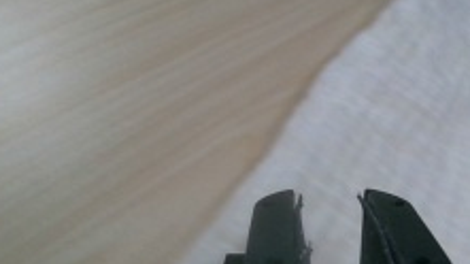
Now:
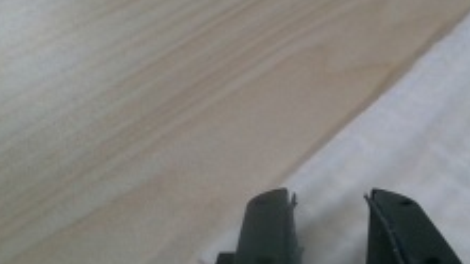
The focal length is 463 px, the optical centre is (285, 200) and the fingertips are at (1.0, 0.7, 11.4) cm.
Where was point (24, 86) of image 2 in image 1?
[14, 161]
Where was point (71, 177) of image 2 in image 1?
[30, 251]
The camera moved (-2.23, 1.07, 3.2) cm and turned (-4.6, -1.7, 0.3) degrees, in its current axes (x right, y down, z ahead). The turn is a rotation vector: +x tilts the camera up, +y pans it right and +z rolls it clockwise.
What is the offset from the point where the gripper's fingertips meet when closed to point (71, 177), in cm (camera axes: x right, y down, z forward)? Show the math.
Match in image 1: (30, 251)
Lens distortion: small
Corrected for the turn = (30, 251) rotated by (4.6, 1.7, -0.3) degrees = (49, 214)
Shift in y = 214 - 177 = 37 px
Pixels from centre = 214 - 200 = 14 px
Depth = (focal length * move down - pixels from centre * move ahead) / shift = (463 * 1.07 - 14 * 3.2) / 37 = (495.41 - 44.8) / 37 = 450.61 / 37 = 12.2 cm
Right of the camera = (x - centre x) * depth / focal length = (71 - 285) * 12.2 / 463 = -5.6 cm
Down from the camera = (y - centre y) * depth / focal length = (177 - 200) * 12.2 / 463 = -0.6 cm
Offset = (right, down, depth) - fingertips = (-5.6, -0.6, 12.2) - (1.0, 0.7, 11.4) = (-6.6, -1.3, 0.8) cm
Is that point where the fingertips would close? no
